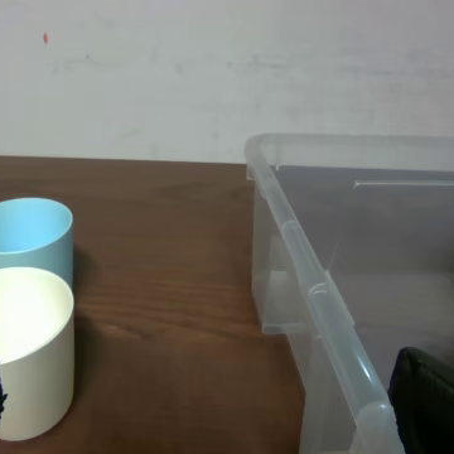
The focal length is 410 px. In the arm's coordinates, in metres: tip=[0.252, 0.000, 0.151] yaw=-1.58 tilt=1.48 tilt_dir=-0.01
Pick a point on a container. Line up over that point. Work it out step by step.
Container: at (380, 207)
Where the gripper would land: below the image
Offset right in the image ≈ 0.168 m
Offset up in the image ≈ 0.245 m
Image right, in the arm's axes = (cos(yaw), sin(yaw)) = (cos(-1.58), sin(-1.58)) = (-0.009, -1.000)
Image up, in the arm's axes = (-sin(yaw), cos(yaw)) = (1.000, -0.009)
Move = offset right × image right + offset up × image up = 0.168 × (-0.009, -1.000) + 0.245 × (1.000, -0.009) = (0.243, -0.170) m
New position = tip + move = (0.252, 0.000) + (0.243, -0.170) = (0.495, -0.170) m
Length of the move = √(0.243² + (-0.170)²) = 0.297 m
Lined up before moving (within 0.02 m)? 0.297 ≥ 0.02, so no
